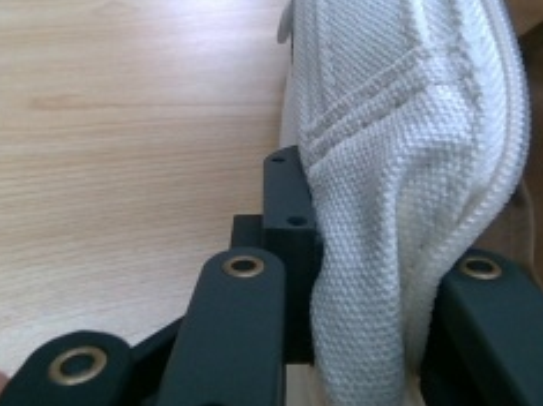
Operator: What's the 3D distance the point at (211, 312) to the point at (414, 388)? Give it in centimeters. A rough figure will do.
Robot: Roughly 4 cm.
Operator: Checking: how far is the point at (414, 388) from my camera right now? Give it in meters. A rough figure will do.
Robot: Roughly 0.08 m.
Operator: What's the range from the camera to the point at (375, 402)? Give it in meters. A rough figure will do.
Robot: Roughly 0.08 m.
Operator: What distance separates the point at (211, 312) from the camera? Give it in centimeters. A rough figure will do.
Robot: Roughly 7 cm.
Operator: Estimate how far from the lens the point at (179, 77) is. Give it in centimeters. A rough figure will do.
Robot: Roughly 22 cm.
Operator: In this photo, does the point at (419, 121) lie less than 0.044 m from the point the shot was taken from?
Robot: No.
